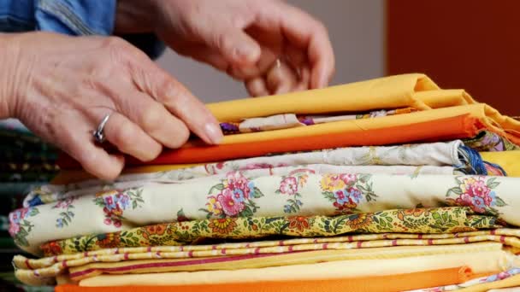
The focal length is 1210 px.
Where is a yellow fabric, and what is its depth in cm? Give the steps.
Pixel: (312, 271)
Endpoints: (79, 284), (507, 260)
Apparent size = sqrt((507 - 79)^2 + (284 - 260)^2) = 429 px
Physical size: about 36.9 cm
Depth = focal length * physical size / apparent size = 1210 * 36.9 / 429 = 104.1 cm
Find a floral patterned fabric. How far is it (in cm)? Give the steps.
Pixel: (280, 227)
Endpoints: (40, 248), (492, 217)
Apparent size = sqrt((492 - 40)^2 + (248 - 217)^2) = 453 px
Physical size: about 40.1 cm
Depth = focal length * physical size / apparent size = 1210 * 40.1 / 453 = 107.1 cm
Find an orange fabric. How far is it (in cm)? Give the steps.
Pixel: (315, 142)
Endpoints: (62, 166), (479, 125)
Apparent size = sqrt((479 - 62)^2 + (166 - 125)^2) = 419 px
Physical size: about 38.0 cm
Depth = focal length * physical size / apparent size = 1210 * 38.0 / 419 = 109.7 cm
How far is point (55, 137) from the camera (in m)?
1.154
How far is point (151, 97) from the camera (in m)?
1.149
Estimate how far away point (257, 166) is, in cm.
114.2
